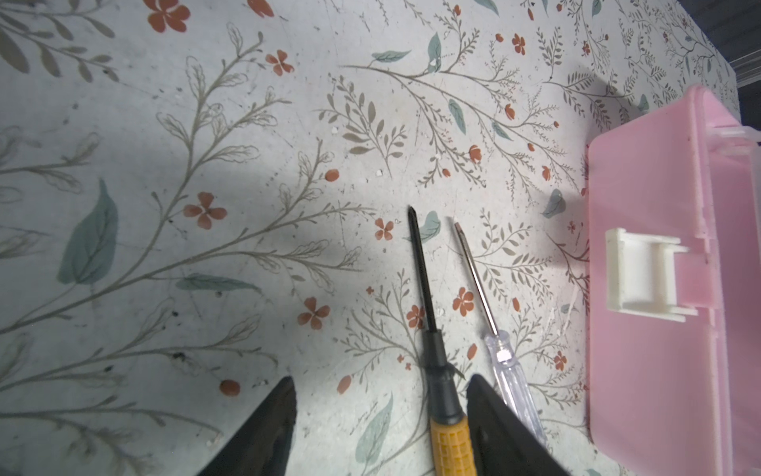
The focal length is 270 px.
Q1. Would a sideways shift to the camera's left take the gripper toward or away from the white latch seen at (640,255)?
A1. away from

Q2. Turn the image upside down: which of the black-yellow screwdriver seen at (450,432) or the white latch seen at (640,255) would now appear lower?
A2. the white latch

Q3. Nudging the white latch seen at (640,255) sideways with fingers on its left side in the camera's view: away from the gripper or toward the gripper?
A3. away from the gripper

